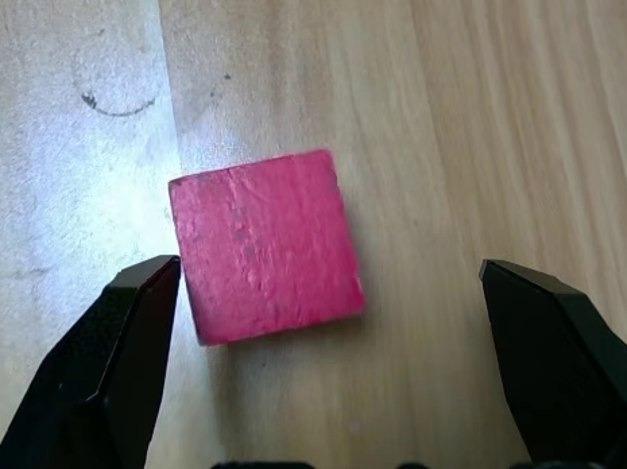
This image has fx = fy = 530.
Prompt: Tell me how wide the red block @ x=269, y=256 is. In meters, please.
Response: 0.037 m.

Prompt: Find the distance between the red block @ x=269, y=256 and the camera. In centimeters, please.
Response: 11.7 cm.

